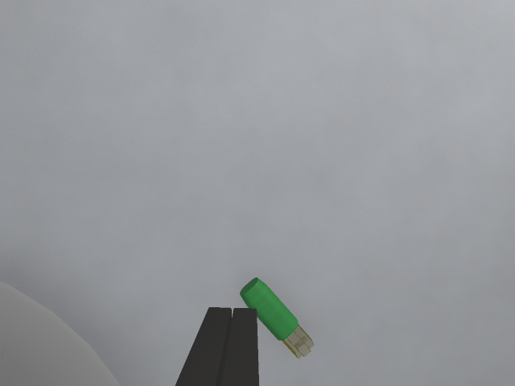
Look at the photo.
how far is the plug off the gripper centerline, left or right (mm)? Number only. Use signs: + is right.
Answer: 17
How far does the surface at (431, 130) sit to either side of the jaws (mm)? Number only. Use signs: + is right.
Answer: 106
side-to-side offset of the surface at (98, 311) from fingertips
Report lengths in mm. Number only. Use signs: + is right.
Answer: -76
